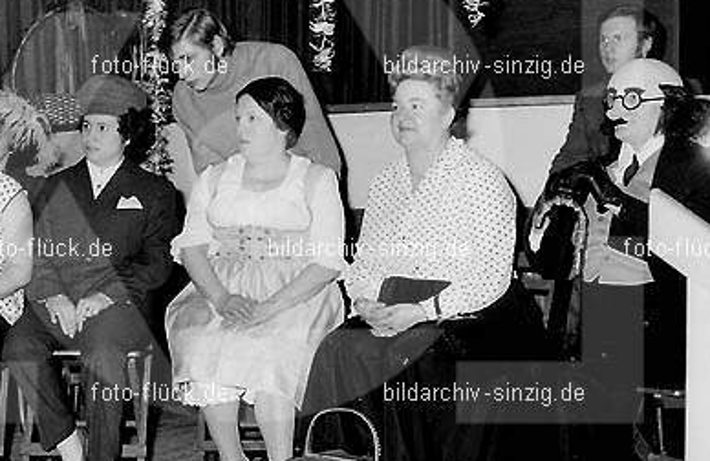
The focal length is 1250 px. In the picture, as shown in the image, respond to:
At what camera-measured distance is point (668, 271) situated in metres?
3.56

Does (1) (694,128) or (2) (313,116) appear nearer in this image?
(1) (694,128)

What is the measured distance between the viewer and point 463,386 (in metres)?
3.54

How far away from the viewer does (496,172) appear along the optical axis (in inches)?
147

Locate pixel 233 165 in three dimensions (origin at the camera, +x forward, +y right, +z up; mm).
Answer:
(4049, -396, 212)

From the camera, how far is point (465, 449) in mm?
3530

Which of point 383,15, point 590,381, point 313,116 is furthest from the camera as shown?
point 383,15

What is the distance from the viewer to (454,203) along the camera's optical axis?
12.2ft

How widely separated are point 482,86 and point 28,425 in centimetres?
332

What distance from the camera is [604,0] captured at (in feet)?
21.9

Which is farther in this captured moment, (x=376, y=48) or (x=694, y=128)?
(x=376, y=48)

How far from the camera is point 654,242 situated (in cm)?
183

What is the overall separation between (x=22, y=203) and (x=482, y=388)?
1.54m

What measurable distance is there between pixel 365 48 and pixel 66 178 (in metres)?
3.15

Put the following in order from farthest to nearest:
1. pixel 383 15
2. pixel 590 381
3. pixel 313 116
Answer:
pixel 383 15 > pixel 313 116 > pixel 590 381

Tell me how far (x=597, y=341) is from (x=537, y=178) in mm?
1831

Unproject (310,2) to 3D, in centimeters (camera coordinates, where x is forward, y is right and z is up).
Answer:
(729, -26, 133)

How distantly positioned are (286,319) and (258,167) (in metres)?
0.51

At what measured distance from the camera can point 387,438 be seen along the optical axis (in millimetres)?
3623

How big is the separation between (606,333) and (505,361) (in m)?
0.30

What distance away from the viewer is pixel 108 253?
4.02 metres

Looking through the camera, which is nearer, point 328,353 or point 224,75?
point 328,353

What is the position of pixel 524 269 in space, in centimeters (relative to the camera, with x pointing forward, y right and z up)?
(447, 59, -14)
